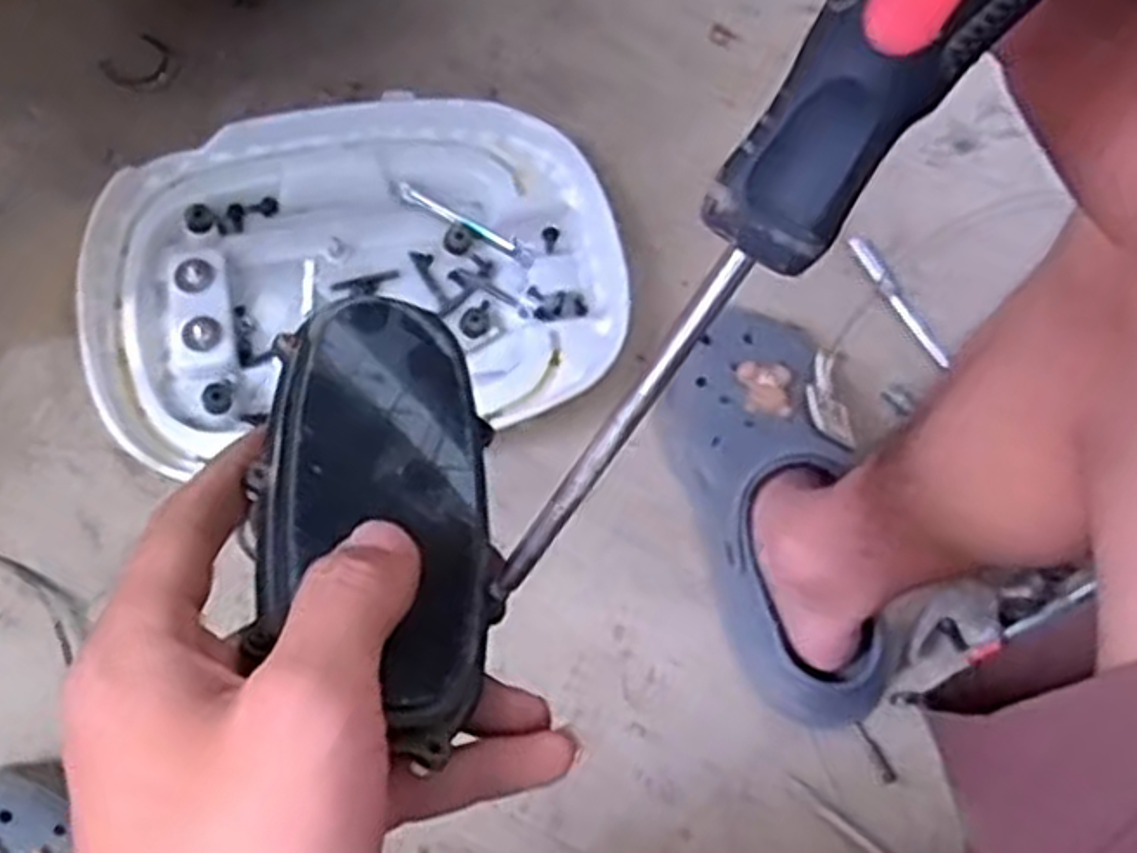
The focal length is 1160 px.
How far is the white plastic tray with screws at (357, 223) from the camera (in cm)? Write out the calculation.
Opposite edges: (77, 321), (620, 233)
Actual size ~ 38.2 cm
Size in the image = sqrt((620 - 77)**2 + (321 - 233)**2) = 550 px
Distance = focal length * actual size / size in the image = 1160 * 38.2 / 550 = 80.6 cm
